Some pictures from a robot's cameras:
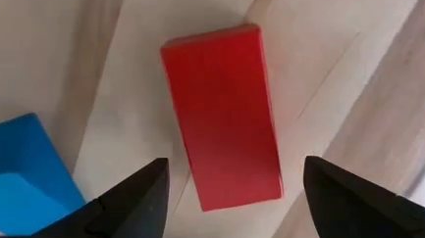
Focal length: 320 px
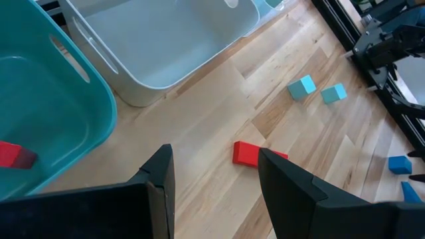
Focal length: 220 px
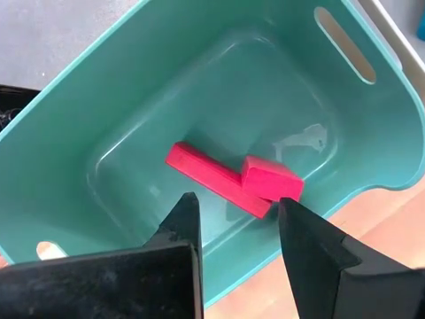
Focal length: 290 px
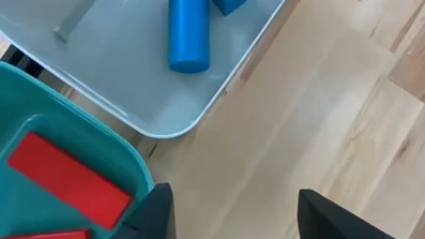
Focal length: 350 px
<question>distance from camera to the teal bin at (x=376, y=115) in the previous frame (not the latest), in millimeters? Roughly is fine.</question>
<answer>152 mm</answer>
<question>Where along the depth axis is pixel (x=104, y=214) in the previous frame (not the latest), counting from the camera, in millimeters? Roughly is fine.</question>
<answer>221 mm</answer>
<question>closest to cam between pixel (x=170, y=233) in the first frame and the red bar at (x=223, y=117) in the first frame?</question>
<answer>the red bar at (x=223, y=117) in the first frame</answer>
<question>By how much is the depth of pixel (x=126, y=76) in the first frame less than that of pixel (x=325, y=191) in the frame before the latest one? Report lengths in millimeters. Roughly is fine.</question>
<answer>72 mm</answer>
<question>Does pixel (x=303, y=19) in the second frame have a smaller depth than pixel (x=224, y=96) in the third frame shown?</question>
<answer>no</answer>
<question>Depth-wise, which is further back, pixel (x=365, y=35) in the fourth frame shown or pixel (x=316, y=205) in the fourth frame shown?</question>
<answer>pixel (x=365, y=35) in the fourth frame shown</answer>
